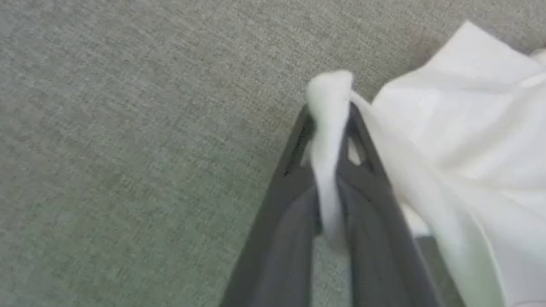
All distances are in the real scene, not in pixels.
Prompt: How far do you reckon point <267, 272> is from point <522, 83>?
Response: 12.3 centimeters

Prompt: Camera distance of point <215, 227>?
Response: 12.4 centimeters

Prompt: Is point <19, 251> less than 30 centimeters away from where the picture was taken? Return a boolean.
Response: true

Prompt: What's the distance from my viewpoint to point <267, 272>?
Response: 6.6 centimeters

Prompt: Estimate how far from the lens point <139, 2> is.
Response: 12.1 centimeters

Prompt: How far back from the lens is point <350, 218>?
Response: 7.4 centimeters

